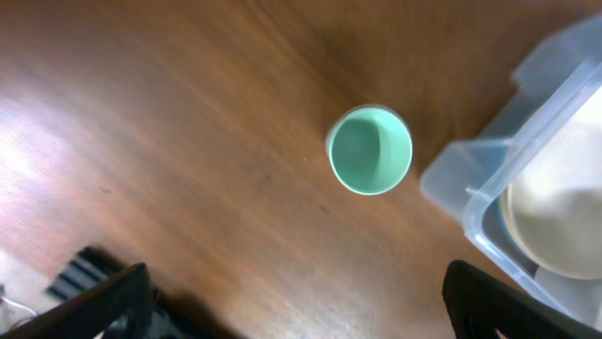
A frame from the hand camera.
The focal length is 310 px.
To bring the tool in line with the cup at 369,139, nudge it right.
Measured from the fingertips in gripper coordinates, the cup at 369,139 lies 7.8 cm right, 5.3 cm down and 26.6 cm forward.
